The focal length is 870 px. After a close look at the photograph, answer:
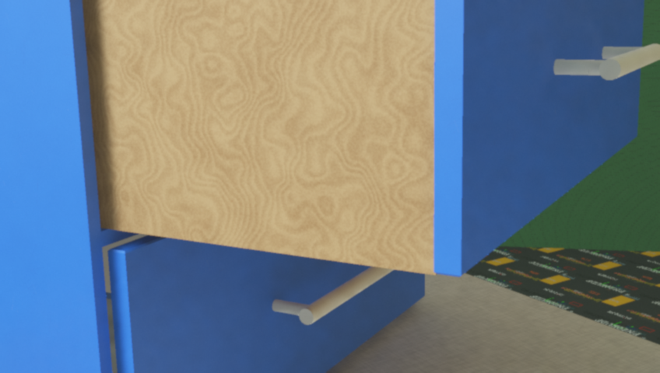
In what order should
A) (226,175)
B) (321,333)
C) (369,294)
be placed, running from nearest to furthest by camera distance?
(226,175) < (321,333) < (369,294)

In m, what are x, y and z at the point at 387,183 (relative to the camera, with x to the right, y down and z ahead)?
(0.025, -0.001, 0.369)

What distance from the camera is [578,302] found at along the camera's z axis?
119.69 inches

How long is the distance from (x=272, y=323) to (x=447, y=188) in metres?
0.261

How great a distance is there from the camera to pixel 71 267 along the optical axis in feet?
1.487

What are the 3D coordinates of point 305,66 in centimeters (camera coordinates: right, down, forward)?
(-1.1, -5.2, 37.8)

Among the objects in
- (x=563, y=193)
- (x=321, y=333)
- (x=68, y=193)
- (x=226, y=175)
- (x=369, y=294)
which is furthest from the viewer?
(x=369, y=294)

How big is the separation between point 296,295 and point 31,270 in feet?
0.653

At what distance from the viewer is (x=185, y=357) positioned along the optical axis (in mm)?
502

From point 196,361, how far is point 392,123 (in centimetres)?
22.4

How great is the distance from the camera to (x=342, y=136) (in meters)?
0.376

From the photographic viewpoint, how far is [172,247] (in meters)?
0.483

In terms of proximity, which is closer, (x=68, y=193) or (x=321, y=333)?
(x=68, y=193)

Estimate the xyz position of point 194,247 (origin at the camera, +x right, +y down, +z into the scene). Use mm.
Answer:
(-78, 35, 501)

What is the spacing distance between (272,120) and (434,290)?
1.669 ft

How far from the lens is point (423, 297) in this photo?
0.846 metres

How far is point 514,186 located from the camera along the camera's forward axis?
1.362ft

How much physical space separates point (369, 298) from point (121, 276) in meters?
0.298

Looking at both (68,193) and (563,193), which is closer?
(68,193)

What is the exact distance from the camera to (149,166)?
17.04 inches

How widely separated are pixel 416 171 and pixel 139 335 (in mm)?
193

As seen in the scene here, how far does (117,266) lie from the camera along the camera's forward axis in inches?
17.89

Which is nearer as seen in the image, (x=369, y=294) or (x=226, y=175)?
(x=226, y=175)
